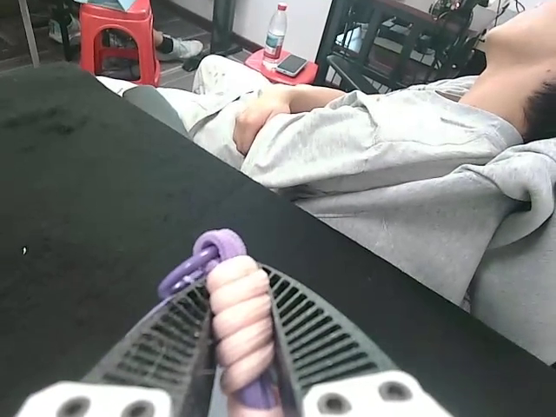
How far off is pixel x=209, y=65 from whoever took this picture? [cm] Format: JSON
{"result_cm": 110.8}
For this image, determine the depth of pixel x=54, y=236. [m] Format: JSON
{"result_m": 0.414}
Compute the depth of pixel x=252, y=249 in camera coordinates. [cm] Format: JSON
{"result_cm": 45.2}
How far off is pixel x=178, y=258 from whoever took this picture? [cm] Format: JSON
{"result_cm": 42.4}
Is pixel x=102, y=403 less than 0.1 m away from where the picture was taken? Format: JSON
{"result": true}
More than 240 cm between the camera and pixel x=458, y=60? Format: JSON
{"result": false}
